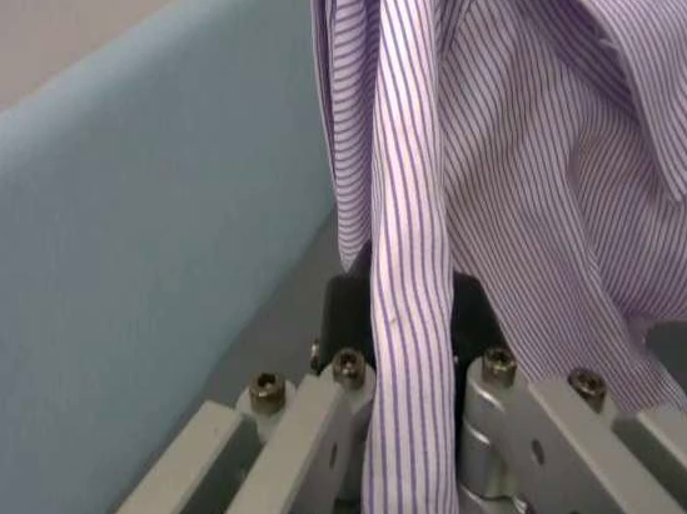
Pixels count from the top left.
> Quick one: the spot at pixel column 101, row 513 nearer the lens than the spot at pixel column 223, row 358? True or false?
true
> What depth would a depth sensor at the camera report for the spot at pixel column 114, row 109? Report lengths in m.
Approximately 0.583m.
> The spot at pixel column 46, row 25 — depth? Report lengths in m.
Maybe 0.540m.
> Report the depth value at the spot at pixel column 13, row 305. Report lengths in m.
Its depth is about 0.519m.
> The spot at pixel column 6, row 378 — depth? Report lengths in m.
0.520m, roughly.
